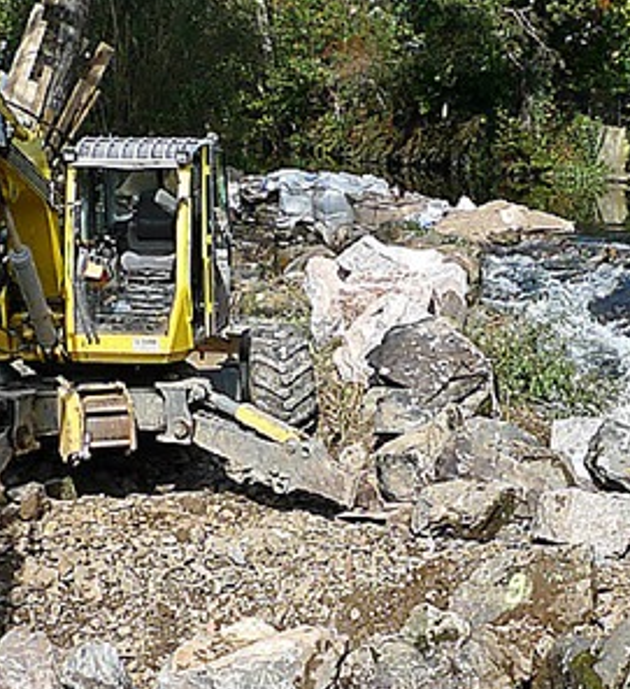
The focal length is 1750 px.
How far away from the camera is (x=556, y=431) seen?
1519 cm

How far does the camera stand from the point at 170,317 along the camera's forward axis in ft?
40.5

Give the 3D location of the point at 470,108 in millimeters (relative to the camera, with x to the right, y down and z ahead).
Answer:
(3175, -4810, 35662)

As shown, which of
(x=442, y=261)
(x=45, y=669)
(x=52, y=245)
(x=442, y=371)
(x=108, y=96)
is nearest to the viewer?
(x=45, y=669)

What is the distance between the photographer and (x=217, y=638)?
10.4 m

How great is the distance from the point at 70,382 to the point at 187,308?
1029 millimetres

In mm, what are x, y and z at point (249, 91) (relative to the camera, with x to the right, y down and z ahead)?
(-1183, -4641, 32558)

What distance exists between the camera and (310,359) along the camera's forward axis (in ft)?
45.7

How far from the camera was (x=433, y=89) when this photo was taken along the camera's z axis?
35.2m

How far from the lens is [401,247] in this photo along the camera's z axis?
21534mm

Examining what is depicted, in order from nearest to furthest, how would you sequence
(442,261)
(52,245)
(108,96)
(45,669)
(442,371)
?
(45,669) < (52,245) < (442,371) < (442,261) < (108,96)

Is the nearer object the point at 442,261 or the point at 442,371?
the point at 442,371

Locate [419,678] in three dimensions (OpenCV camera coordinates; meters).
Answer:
(0.60, 1.90, 9.97)

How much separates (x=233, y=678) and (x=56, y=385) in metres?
3.33

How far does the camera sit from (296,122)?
35.2 metres

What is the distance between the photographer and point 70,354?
12.2 m

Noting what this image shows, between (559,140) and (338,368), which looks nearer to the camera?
(338,368)

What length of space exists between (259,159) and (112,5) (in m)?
5.74

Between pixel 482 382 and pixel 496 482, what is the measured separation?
2579mm

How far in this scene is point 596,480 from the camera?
47.4ft

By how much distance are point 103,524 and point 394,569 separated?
7.00 feet

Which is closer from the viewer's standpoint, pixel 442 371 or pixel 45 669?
pixel 45 669

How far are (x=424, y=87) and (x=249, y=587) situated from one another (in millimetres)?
24768
